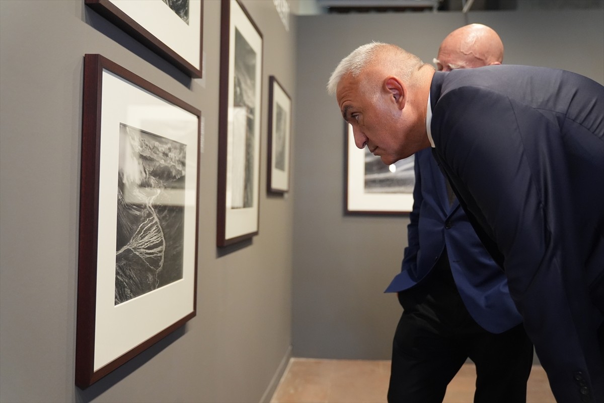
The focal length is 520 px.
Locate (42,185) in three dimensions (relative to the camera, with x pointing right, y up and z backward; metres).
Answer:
(-0.49, 0.03, -0.99)

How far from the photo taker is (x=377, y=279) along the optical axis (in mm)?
4359

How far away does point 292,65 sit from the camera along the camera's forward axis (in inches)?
164

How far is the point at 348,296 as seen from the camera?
14.4 ft

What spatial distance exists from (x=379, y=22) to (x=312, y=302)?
2.42 meters

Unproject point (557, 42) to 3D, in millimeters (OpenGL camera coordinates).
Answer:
(2078, 1292, -4230)

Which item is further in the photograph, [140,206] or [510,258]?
[140,206]

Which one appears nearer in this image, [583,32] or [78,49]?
[78,49]

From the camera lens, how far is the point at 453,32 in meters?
2.17

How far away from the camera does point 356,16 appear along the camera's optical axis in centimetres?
439

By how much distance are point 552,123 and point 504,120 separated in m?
0.09

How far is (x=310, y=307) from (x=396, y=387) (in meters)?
2.38

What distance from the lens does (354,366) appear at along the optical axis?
4203 millimetres

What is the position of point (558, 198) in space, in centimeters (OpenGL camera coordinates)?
(44, 0, -90)

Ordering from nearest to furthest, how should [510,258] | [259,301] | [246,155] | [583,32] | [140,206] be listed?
[510,258] < [140,206] < [246,155] < [259,301] < [583,32]

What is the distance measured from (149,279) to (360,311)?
3.15 metres

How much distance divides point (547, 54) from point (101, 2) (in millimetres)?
4021

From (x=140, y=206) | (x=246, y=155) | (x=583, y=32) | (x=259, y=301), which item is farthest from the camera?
(x=583, y=32)

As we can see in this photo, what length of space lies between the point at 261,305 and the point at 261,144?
3.21 ft

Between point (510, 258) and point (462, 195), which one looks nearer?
point (510, 258)

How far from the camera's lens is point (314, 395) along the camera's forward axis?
356 centimetres

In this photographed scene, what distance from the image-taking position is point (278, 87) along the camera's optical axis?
11.3 feet

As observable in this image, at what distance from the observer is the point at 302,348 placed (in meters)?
4.41
